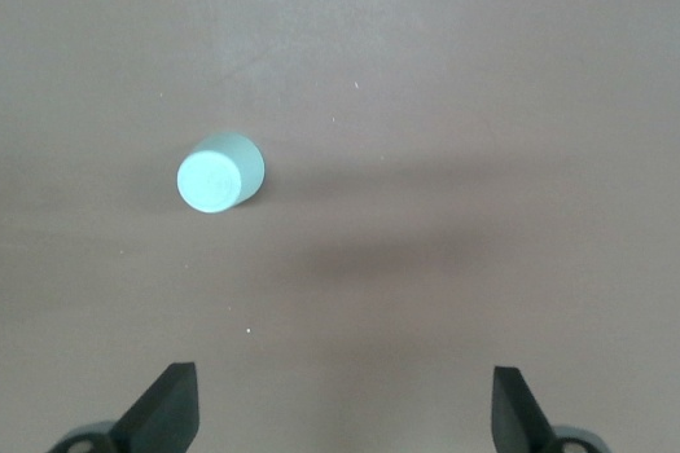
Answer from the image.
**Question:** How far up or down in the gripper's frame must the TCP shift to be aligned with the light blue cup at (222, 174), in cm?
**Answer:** Up: 4.6 centimetres

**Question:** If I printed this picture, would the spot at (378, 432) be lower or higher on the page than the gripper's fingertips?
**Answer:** Lower

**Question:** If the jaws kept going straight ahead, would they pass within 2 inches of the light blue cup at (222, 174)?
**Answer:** No

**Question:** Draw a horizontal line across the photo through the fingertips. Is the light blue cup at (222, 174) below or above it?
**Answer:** Above

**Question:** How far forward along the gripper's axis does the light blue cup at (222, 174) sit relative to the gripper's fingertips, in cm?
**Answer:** ~28.9 centimetres

